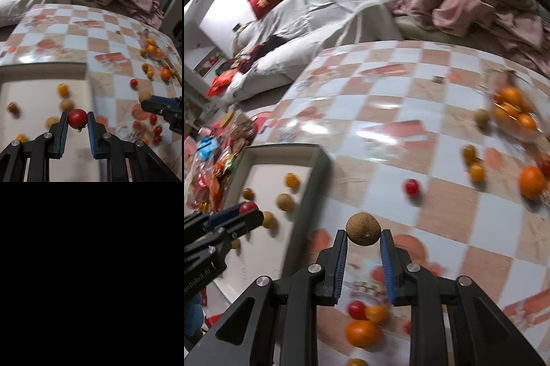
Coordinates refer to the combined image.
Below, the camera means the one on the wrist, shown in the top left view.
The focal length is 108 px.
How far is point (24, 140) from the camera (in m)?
0.151
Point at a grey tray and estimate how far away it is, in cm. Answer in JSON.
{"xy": [42, 68], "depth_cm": 21.6}
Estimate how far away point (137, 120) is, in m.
0.209
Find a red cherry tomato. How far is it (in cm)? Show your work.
Pixel: (77, 119)
Edges: (77, 108), (77, 129)
Apparent size = 129 - 108 = 21 px
True size ≈ 2.3 cm
Distance = focal length * true size / apparent size = 108 * 2.3 / 21 = 11.8 cm
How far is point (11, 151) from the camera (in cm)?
5.4
